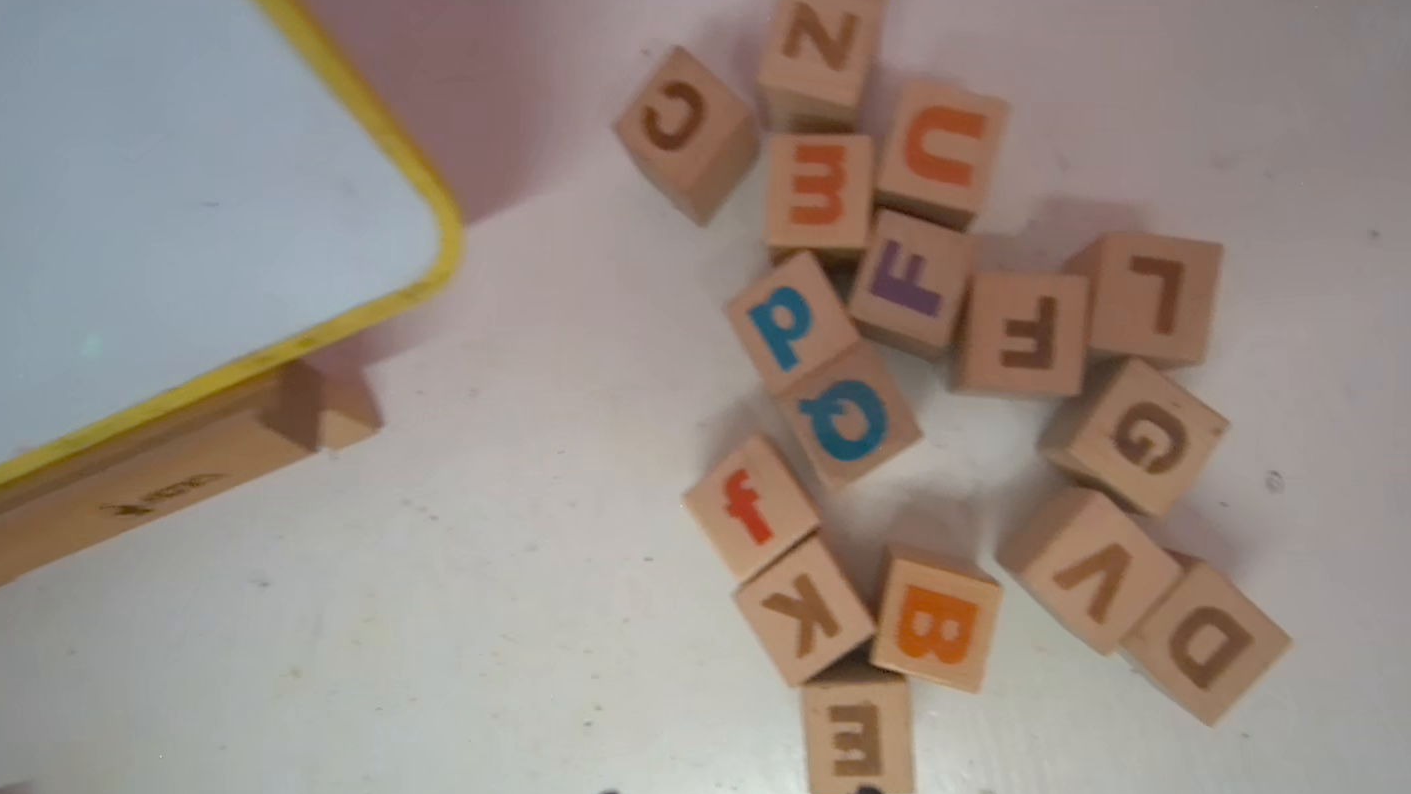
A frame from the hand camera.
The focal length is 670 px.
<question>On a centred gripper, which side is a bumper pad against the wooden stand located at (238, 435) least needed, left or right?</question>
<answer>right</answer>
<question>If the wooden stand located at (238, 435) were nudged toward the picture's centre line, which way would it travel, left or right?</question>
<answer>right</answer>
